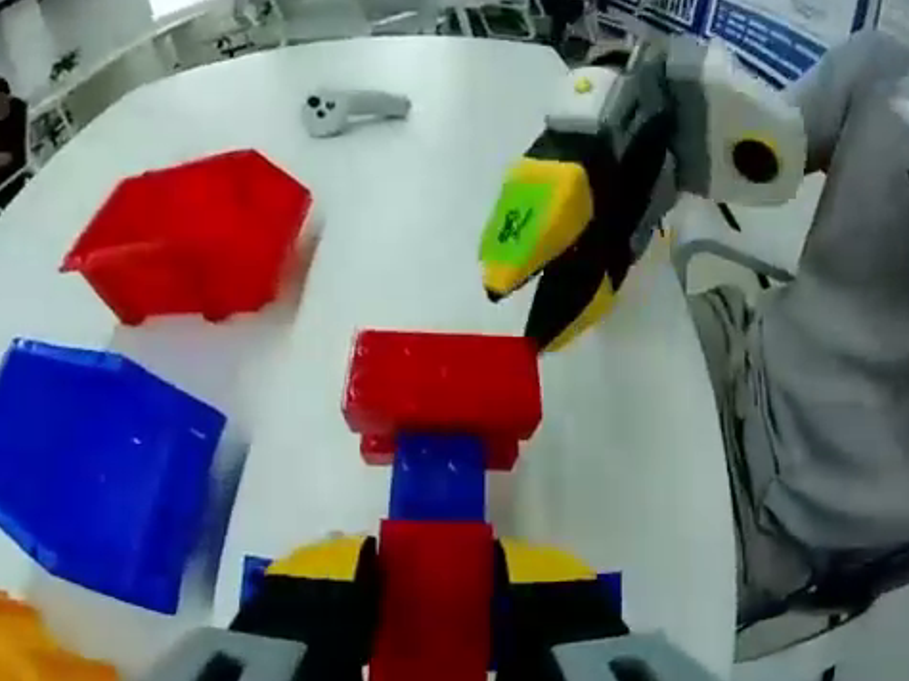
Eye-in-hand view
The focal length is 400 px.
Prompt: If a lamp at the camera lit two equally pale objects, which would get less light, the white controller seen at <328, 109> or the red block seen at <448, 383>? Answer in JSON.
Response: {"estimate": "the white controller"}

Prompt: If you index the photo as a matrix with rows counted from the top, does the blue block seen at <439, 465> sit in an earlier row than the white controller? Answer in JSON.
Response: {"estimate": "no"}

